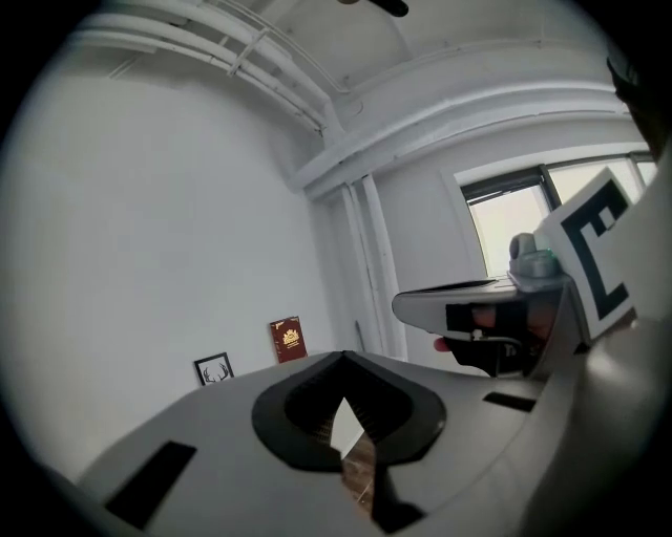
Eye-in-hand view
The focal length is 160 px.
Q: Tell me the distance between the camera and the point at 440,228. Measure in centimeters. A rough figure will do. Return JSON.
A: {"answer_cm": 102}
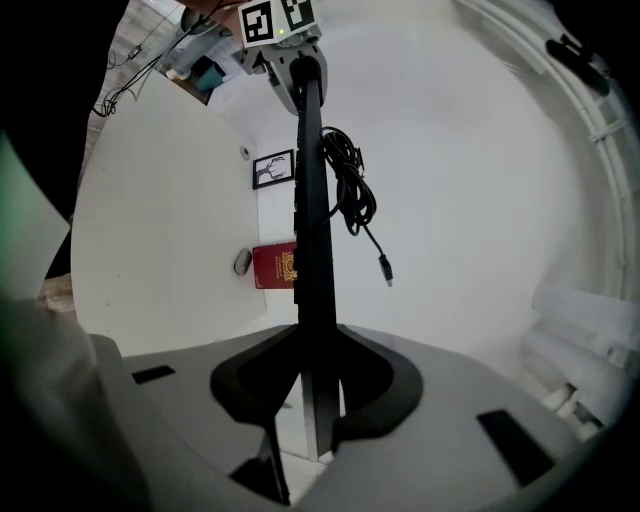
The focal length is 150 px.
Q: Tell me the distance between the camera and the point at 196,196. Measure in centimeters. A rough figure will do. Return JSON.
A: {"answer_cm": 35}
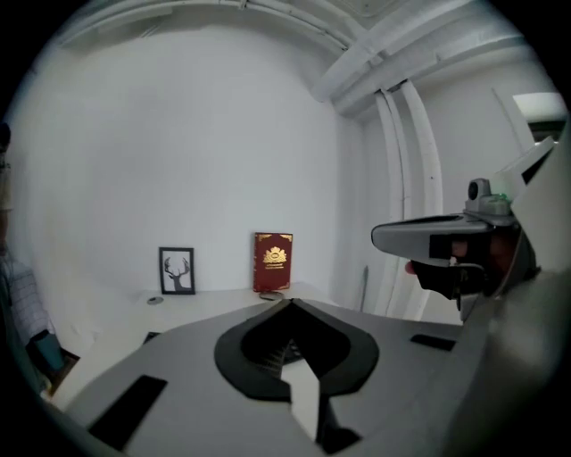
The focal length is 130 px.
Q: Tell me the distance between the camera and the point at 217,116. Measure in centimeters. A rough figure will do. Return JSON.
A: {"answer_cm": 49}
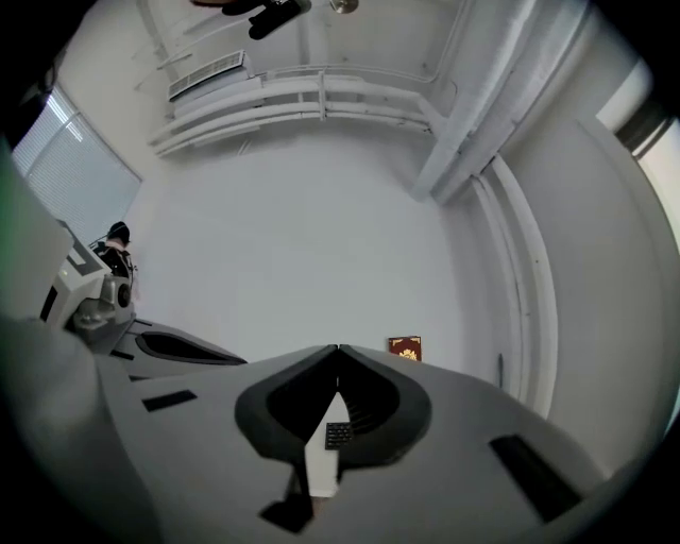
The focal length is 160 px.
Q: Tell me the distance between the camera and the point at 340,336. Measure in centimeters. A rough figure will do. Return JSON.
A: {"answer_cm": 84}
